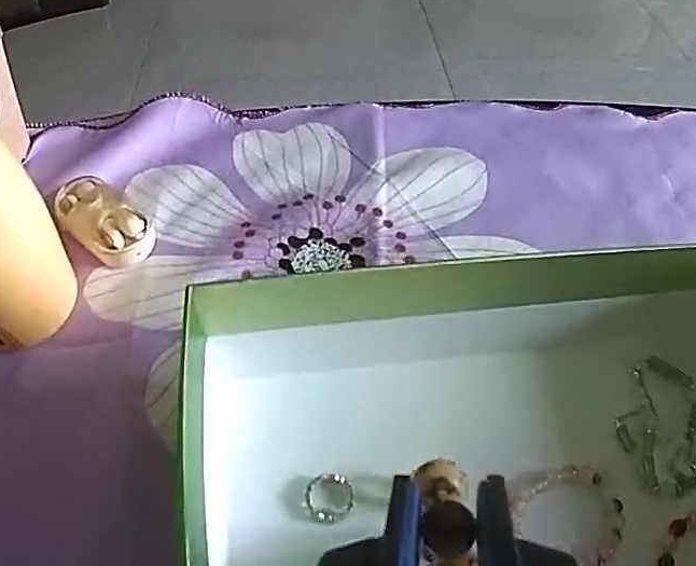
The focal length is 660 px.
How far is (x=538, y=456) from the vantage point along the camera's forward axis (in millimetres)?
287

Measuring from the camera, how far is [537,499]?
0.899 ft

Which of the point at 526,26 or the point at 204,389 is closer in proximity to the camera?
the point at 204,389

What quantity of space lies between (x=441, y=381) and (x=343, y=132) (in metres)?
0.198

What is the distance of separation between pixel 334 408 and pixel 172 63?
1.195m

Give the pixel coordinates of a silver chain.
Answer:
(655, 430)

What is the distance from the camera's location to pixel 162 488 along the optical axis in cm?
28.1

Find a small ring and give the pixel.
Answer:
(329, 497)

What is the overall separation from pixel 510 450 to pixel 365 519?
2.92 inches

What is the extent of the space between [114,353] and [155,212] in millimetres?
101

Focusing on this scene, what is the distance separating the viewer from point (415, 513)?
108 mm

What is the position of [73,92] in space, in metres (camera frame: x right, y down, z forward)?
(-0.582, -0.400, 1.267)

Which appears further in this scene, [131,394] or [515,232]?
[515,232]

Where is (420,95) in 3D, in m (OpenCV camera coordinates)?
(0.133, -0.362, 1.233)

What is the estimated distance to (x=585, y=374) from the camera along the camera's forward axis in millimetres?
314

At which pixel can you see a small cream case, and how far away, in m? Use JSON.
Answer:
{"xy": [106, 220], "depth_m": 0.366}

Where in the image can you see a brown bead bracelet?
[447,529]

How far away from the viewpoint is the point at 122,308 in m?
0.344

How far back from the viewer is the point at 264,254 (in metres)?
0.366

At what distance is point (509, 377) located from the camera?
12.36 inches

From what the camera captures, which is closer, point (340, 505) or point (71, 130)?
point (340, 505)
